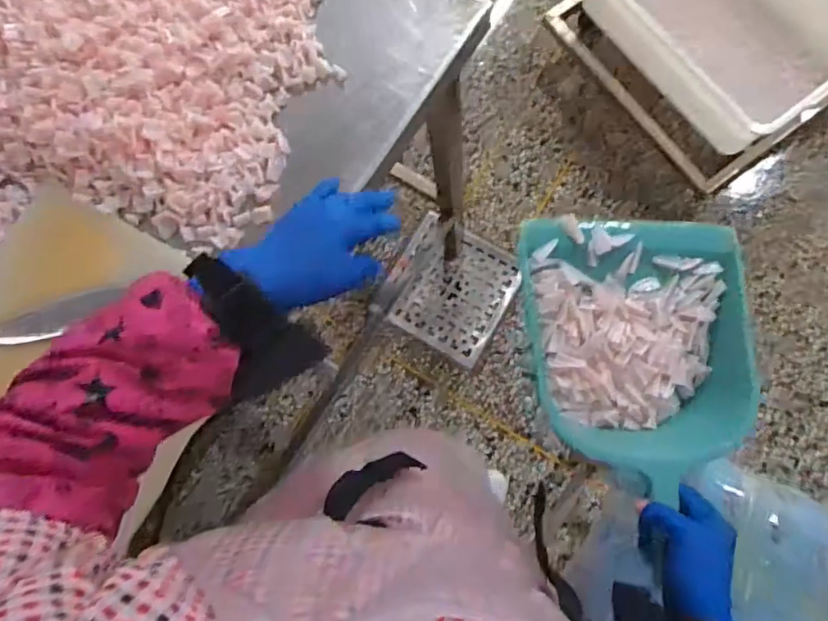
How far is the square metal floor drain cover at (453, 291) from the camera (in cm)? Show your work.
Opposite edges: (480, 237), (427, 345)
Actual size ≈ 29.5 cm
Size in the image = √((480 - 427)² + (345 - 237)²) = 120 px
Focal length ≈ 580 px
Depth = focal length × actual size / size in the image = 580 × 29.5 / 120 = 142.6 cm
